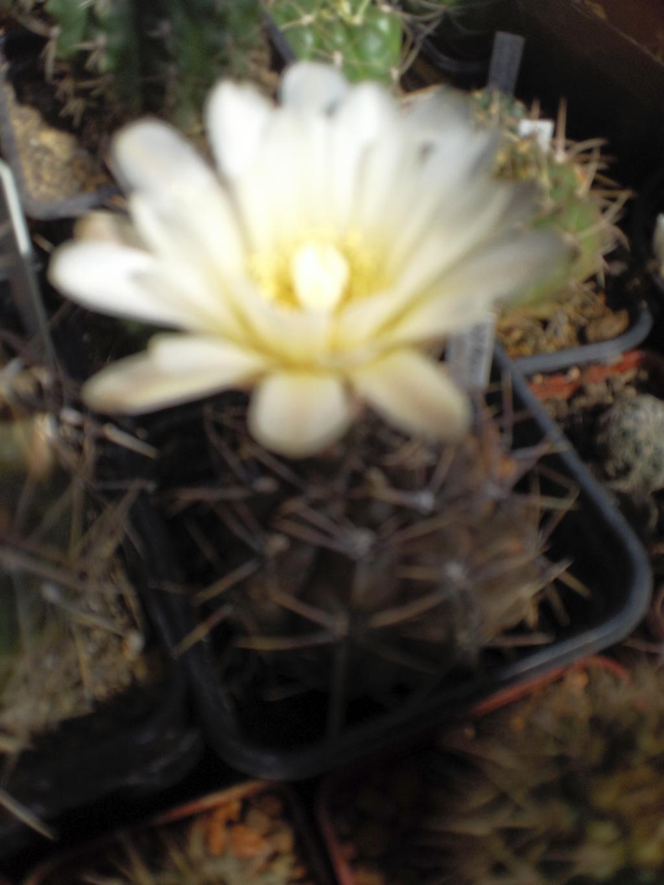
**How much is the width of the black plastic pot seen at x=448, y=697 in centimetres? Answer in JSON.**
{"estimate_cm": 6.8}

**Planning a pinch grasp on the white cactus flower: how wide is it in centimetres? Answer in JSON.**
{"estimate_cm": 5.9}

**From where this photo was taken, how far away is the cream flower petal seen at x=480, y=286 in centimetres? Answer in JSON.**
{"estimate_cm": 15.2}

